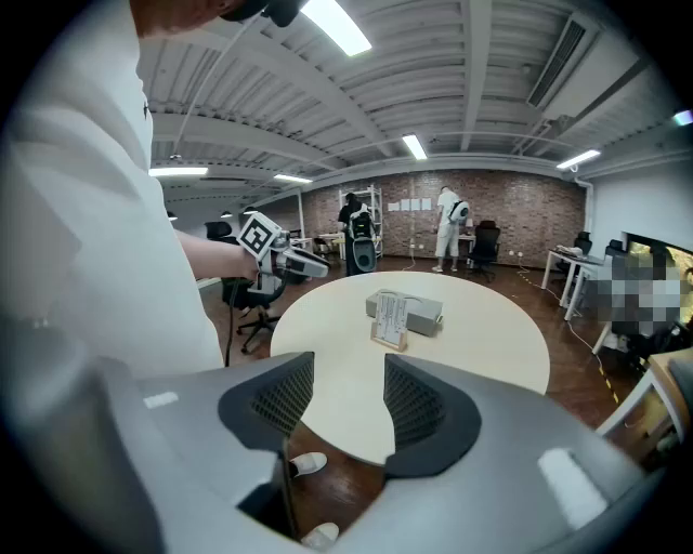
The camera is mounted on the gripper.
Query: For this image, determine the depth of the card at (391,316). I need it in metres. Answer in a sentence.
Result: From where the picture was taken, the card at (391,316) is about 0.45 m away.
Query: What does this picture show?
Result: A gripper's open jaws face a round, pale table holding a grey box and a small card in a stand, in a room where a person in white stands close by and two people wearing backpacks are near a brick wall.
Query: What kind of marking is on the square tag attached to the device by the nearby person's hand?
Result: It has a black-and-white blocky pattern, like a printed tracking marker.
Query: Distance between the card at (391,316) and the spot at (421,322) please
I need it in metres. Answer in a sentence.
Result: In the real scene, the card at (391,316) and the spot at (421,322) are separated by 0.10 m, point to point.
